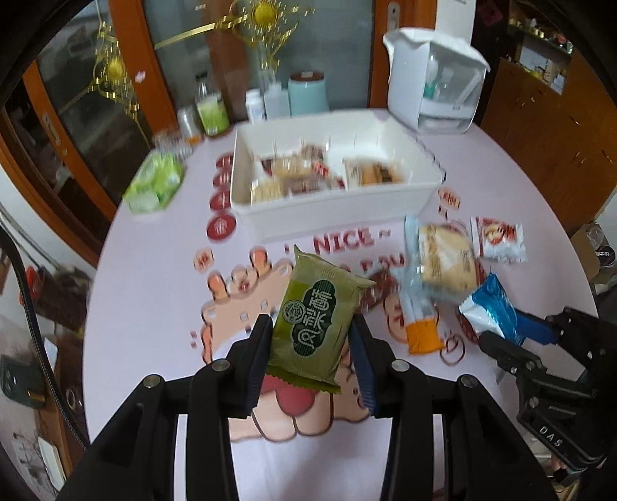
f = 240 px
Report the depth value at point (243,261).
34.8 centimetres
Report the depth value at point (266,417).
23.6 centimetres
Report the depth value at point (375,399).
6.3 centimetres
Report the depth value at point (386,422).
22.4 centimetres
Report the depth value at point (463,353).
25.6 centimetres
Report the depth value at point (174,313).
31.0 centimetres
